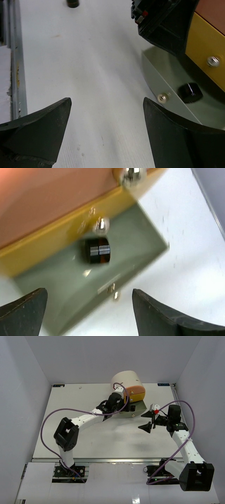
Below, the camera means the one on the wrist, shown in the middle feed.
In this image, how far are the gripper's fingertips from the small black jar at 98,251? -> Around 12.7cm to the small black jar at 98,251.
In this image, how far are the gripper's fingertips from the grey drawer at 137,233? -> Around 18.8cm to the grey drawer at 137,233.
